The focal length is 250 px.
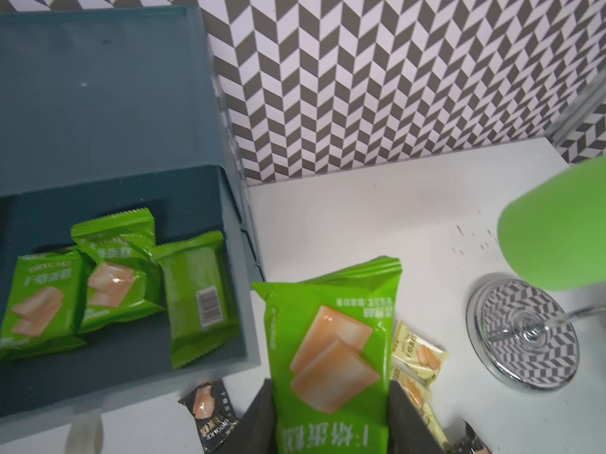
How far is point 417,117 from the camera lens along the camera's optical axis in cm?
46.1

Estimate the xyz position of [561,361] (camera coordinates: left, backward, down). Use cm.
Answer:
(-34.1, -31.5, 16.5)

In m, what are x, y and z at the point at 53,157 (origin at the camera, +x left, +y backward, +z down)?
(0.153, -0.163, -0.039)

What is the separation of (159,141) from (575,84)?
71.4 centimetres

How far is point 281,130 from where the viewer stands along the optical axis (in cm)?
41.6

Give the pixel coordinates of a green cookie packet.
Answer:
(330, 354)

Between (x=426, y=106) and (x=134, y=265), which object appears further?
(x=426, y=106)

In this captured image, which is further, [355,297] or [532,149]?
[532,149]

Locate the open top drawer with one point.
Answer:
(243, 314)

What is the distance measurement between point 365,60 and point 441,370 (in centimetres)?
41.2

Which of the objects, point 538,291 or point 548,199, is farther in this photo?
point 538,291

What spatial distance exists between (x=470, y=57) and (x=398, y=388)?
0.484m

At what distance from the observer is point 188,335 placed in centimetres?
18.1

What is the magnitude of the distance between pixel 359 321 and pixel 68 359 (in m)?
0.222

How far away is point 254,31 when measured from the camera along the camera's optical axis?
1.000ft

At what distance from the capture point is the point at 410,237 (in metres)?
0.427

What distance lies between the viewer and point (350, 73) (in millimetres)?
372

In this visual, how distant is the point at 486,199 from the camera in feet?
1.538

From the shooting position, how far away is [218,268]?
7.89 inches
